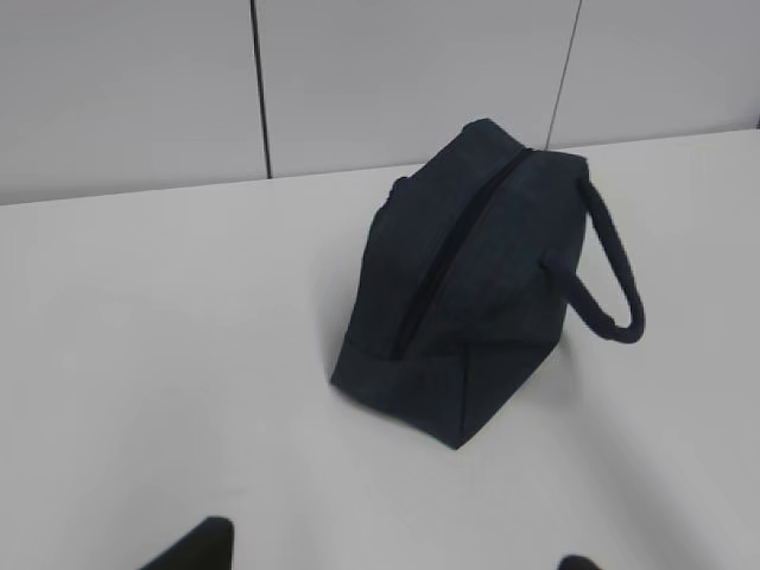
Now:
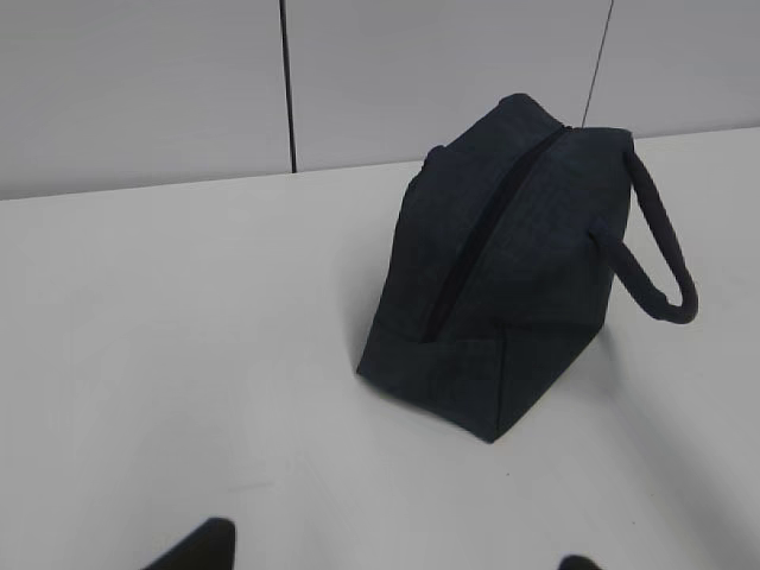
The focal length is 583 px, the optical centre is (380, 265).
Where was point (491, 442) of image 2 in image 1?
[455, 448]
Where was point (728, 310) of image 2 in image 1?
[679, 316]
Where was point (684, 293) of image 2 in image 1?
[633, 314]
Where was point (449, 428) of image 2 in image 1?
[416, 436]
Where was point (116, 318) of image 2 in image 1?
[98, 333]
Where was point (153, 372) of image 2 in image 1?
[136, 386]
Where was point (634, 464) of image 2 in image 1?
[585, 467]
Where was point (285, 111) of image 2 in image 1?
[260, 118]
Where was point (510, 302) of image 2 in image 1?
[470, 325]
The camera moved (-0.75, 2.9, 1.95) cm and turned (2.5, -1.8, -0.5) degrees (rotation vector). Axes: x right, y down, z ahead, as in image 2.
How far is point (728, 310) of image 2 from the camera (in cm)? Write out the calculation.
Same point in image 1: (679, 316)
Lens distortion: small
Without the rotation = (679, 316) rotated by (-2.5, 1.8, 0.5) degrees = (703, 346)
Shift in y = 346 − 310 = 36 px
Pixels from centre = 346 − 265 = 81 px
Depth = (focal length × move down − pixels from centre × move ahead) / shift = (583 × 2.9 − 81 × 1.95) / 36 = (1690.7 − 157.95) / 36 = 1532.75 / 36 = 42.6 cm
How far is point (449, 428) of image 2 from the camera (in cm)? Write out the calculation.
Same point in image 1: (416, 436)
Lens distortion: small
Without the rotation = (416, 436) rotated by (-2.5, 1.8, 0.5) degrees = (433, 465)
Shift in y = 465 − 428 = 37 px
Pixels from centre = 465 − 265 = 200 px
Depth = (focal length × move down − pixels from centre × move ahead) / shift = (583 × 2.9 − 200 × 1.95) / 37 = (1690.7 − 390) / 37 = 1300.7 / 37 = 35.2 cm
